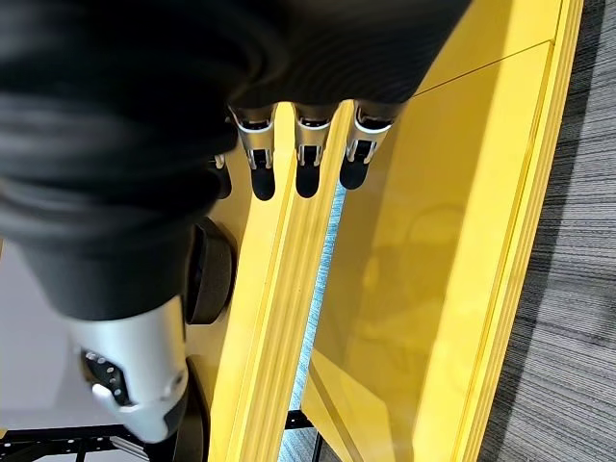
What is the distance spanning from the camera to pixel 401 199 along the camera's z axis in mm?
625

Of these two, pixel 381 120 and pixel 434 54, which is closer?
pixel 434 54

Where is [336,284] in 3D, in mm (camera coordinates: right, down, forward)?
(114, 100, 764)

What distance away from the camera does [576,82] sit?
55.3 centimetres

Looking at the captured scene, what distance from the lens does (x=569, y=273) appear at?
0.528 metres

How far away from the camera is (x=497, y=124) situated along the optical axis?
0.485 metres

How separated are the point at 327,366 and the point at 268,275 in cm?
54.1

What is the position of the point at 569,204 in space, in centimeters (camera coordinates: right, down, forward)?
(50.0, -7.2, 54.2)

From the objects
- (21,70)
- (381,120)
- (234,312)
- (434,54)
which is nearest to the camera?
(21,70)

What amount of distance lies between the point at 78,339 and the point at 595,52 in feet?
2.762

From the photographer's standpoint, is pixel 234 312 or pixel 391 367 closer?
pixel 234 312

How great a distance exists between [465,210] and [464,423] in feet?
1.113

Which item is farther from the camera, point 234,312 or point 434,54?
point 234,312

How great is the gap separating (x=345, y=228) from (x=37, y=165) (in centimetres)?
73.7

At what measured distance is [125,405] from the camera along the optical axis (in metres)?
0.126

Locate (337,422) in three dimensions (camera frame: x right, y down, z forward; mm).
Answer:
(105, 404, 692)

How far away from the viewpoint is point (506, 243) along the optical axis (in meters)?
0.452

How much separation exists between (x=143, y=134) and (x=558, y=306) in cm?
70.4

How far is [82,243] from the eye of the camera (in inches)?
2.64

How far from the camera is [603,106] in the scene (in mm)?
514

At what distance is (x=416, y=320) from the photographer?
55.9 cm

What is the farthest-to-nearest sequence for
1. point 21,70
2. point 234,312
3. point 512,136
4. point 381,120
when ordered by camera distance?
point 512,136
point 234,312
point 381,120
point 21,70

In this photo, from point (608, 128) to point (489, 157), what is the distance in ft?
0.756
